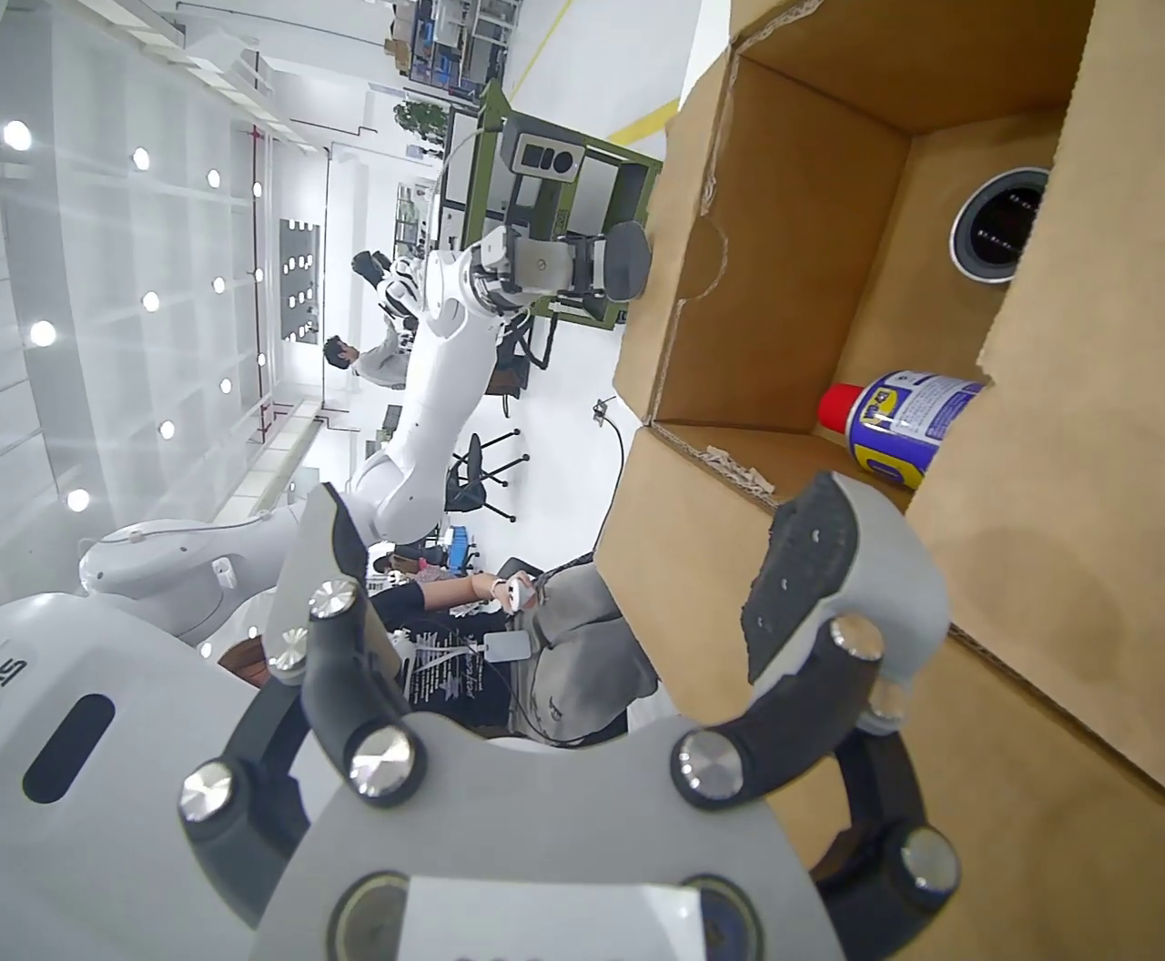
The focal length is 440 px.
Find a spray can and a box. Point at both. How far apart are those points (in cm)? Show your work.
Spray can: pixel (896, 421), depth ≈ 23.1 cm
Box: pixel (826, 155), depth ≈ 26.8 cm
Offset across the image ≈ 18.2 cm
Depth offset = 26.8 - 23.1 = 3.7 cm
Total distance = sqrt(offset across the image^2 + depth offset^2) = sqrt(18.2^2 + 3.7^2) = 18.6 cm
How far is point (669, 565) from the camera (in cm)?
26.1
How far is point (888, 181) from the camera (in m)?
0.283
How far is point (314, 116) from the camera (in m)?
5.325
